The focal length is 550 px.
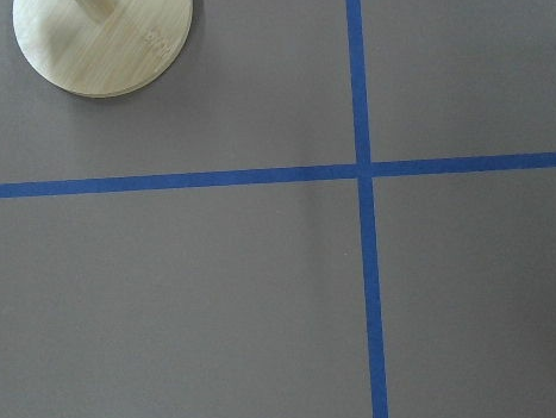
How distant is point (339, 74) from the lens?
1.255 feet

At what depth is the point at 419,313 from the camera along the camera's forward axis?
369mm

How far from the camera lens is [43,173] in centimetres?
38.5

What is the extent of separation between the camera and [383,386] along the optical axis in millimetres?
367

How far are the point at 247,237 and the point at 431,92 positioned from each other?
0.16 m

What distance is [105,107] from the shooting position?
0.39 m

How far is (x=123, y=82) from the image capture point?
37.7 centimetres

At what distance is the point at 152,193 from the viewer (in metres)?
0.38

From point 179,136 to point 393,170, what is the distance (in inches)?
5.86

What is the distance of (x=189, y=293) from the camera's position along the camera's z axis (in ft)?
1.23

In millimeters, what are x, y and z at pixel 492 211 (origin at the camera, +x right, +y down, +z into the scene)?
(142, 2, 373)

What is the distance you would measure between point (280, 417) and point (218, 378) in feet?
0.16

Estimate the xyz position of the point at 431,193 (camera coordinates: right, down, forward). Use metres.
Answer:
(0.103, -0.010, 0.375)

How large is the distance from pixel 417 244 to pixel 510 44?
0.15 metres

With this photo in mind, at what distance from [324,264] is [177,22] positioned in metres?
0.20

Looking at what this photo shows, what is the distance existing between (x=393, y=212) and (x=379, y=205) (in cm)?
1.1

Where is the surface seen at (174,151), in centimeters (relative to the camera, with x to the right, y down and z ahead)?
(-7.2, -4.0, 38.3)

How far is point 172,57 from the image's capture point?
1.243 ft
